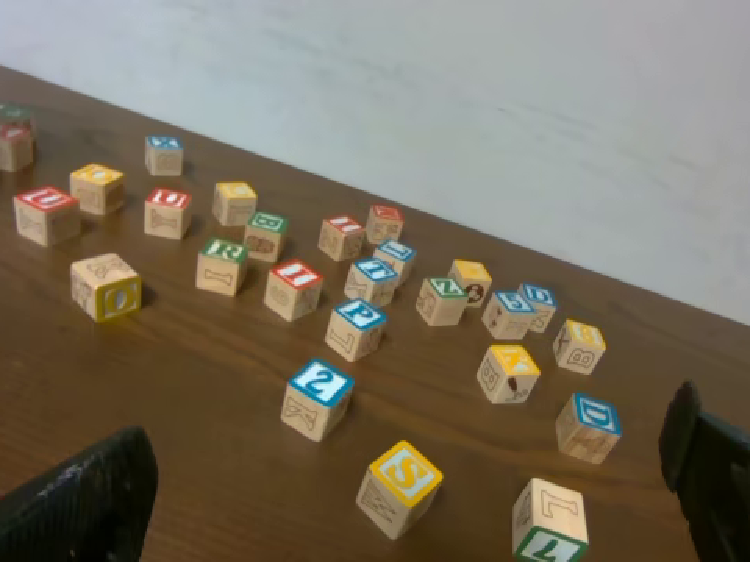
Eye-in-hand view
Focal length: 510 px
1. How far is the butterfly block at pixel (589, 431) from the end of the gripper fingers? Roughly is fine. Reply in plain English.
About 0.28 metres from the butterfly block at pixel (589, 431).
2. Is the cube at pixel (103, 278) right of the gripper or left of it? Reply in plain English.
I'd say left.
3. Distance the end effector must still advance to come level with the cube at pixel (103, 278)? Roughly is fine. Reply in plain English.
Close to 0.21 metres.
